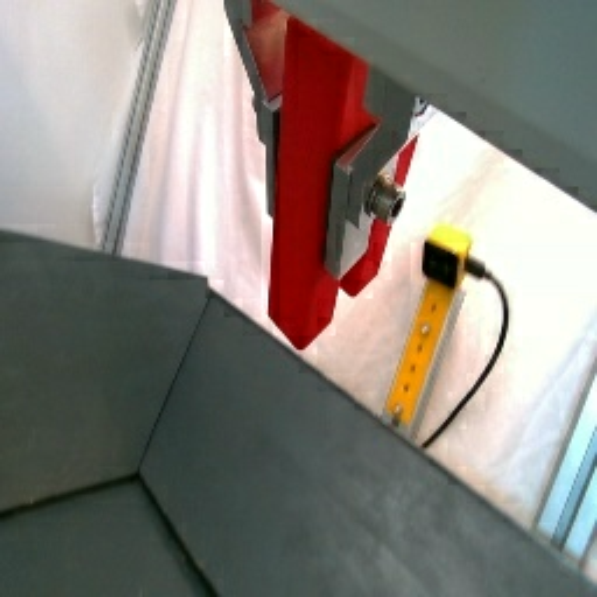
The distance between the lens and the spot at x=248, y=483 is 38.3 centimetres.
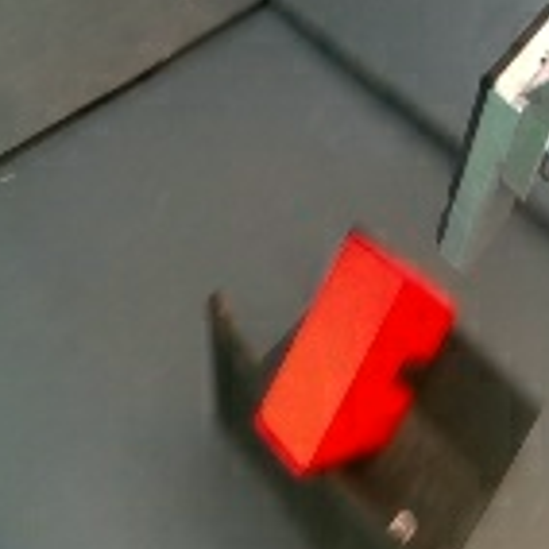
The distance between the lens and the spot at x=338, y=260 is 22.2 centimetres.
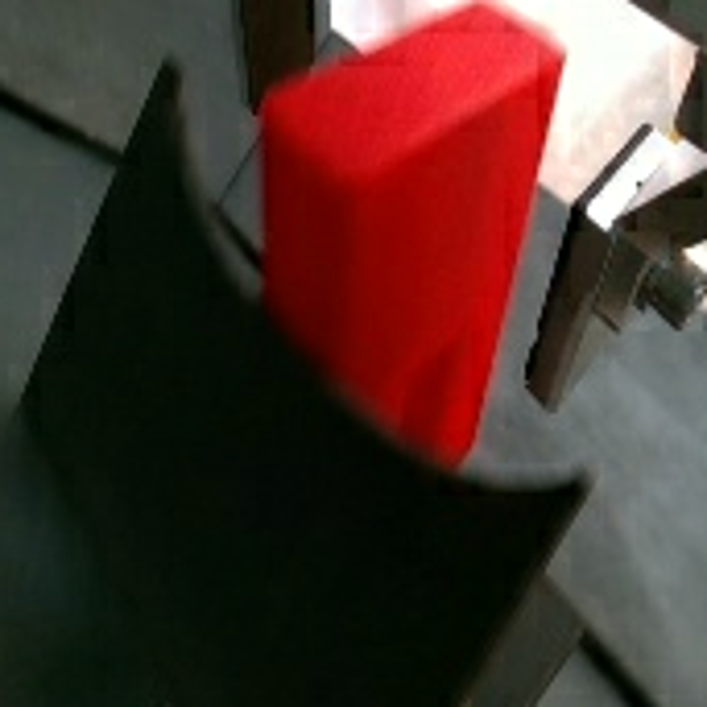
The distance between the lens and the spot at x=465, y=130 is 11.7 centimetres.
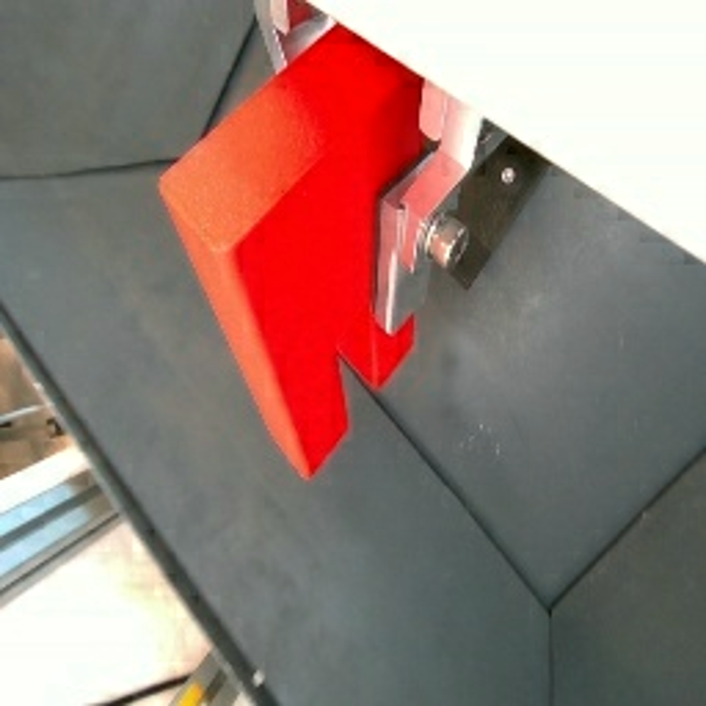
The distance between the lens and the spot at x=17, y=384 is 196.2 centimetres.
